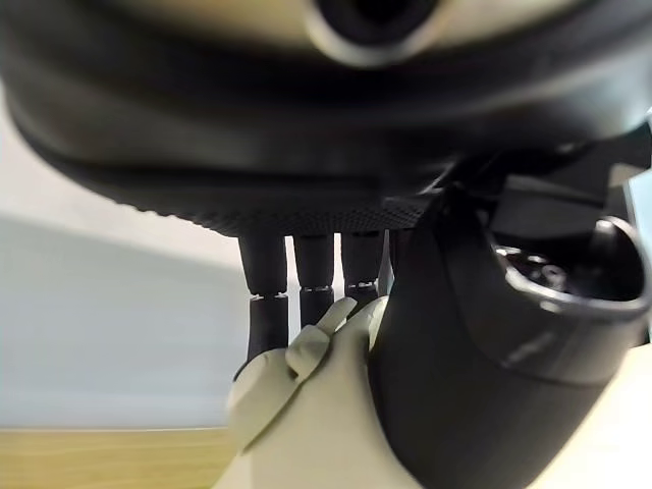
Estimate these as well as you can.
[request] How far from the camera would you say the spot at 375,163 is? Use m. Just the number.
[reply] 0.059
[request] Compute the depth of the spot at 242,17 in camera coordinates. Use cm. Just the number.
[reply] 3.9
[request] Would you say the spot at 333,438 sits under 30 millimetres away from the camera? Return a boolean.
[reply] False
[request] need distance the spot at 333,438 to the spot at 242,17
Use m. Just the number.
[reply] 0.084
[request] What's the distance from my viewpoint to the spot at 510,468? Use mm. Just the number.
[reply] 65
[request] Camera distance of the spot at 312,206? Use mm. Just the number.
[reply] 74
